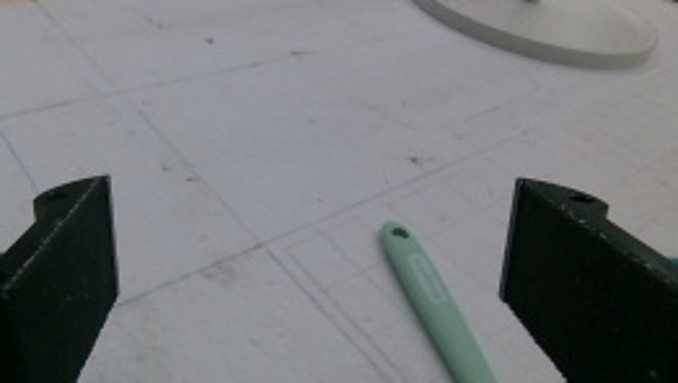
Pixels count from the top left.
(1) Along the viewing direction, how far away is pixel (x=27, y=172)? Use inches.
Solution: 8.6 in.
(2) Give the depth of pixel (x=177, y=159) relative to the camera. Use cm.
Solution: 24.9 cm.
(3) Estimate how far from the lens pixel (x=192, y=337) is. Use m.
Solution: 0.180 m.
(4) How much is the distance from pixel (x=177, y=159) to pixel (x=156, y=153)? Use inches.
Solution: 0.4 in.
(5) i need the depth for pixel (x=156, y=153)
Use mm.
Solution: 249 mm.
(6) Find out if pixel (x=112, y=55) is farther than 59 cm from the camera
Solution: No.
